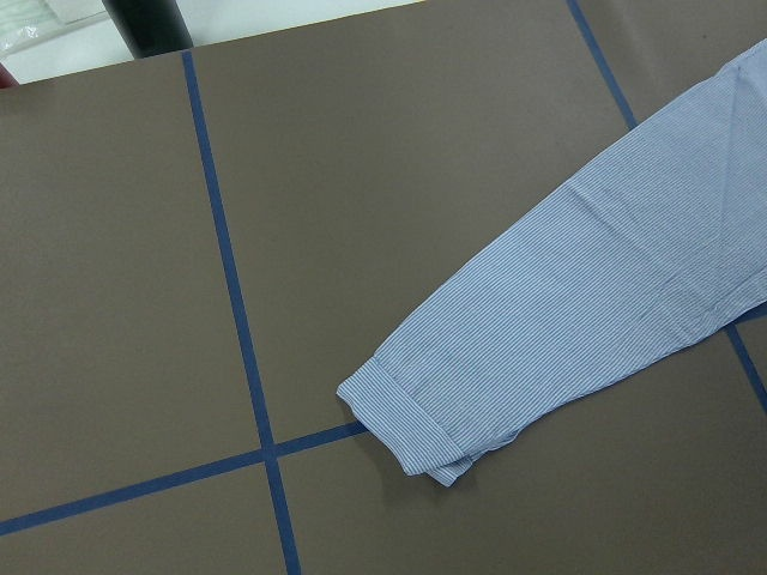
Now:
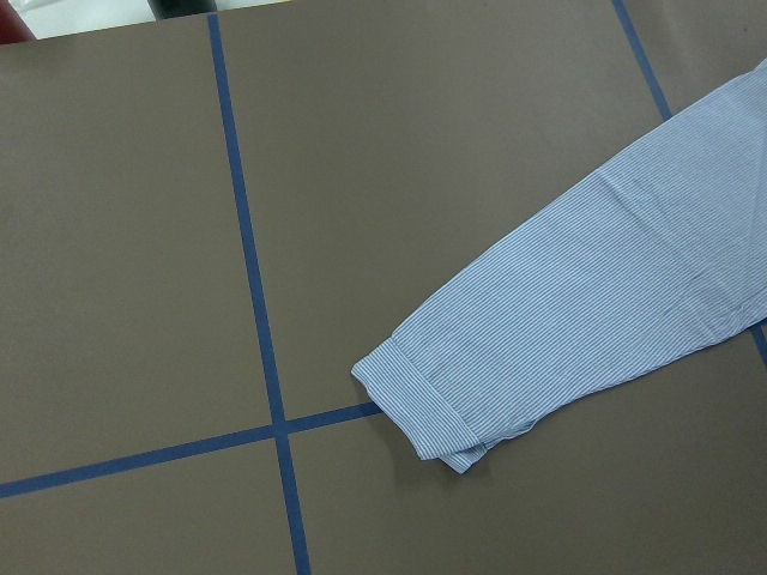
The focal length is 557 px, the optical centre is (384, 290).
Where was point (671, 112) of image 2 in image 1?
[636, 120]
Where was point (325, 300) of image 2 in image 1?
[308, 323]
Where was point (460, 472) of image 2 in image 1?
[447, 485]
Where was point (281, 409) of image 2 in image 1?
[269, 432]
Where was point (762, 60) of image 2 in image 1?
[723, 65]
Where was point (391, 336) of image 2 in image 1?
[373, 355]
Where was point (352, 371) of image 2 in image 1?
[337, 392]
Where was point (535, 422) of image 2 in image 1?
[518, 432]
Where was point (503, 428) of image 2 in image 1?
[487, 439]
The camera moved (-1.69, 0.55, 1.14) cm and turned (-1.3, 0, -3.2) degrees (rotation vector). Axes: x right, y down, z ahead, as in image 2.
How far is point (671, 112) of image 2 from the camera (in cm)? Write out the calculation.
Same point in image 1: (636, 120)
Lens distortion: small
Without the rotation = (636, 120) rotated by (1.3, 0, 3.2) degrees = (647, 121)
Disparity in x = 647 - 671 = -24 px
Pixels from centre = 647 - 384 = 263 px
Depth = (focal length * move right - pixels from centre * move ahead) / disparity = (557 * (-1.69) - 263 * 1.14) / (-24) = (-941.33 - 299.82) / (-24) = -1241.15 / (-24) = 51.7 cm
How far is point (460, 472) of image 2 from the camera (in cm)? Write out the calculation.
Same point in image 1: (447, 485)
Lens distortion: small
Without the rotation = (447, 485) rotated by (1.3, 0, 3.2) degrees = (436, 474)
Disparity in x = 436 - 460 = -24 px
Pixels from centre = 436 - 384 = 52 px
Depth = (focal length * move right - pixels from centre * move ahead) / disparity = (557 * (-1.69) - 52 * 1.14) / (-24) = (-941.33 - 59.28) / (-24) = -1000.61 / (-24) = 41.7 cm
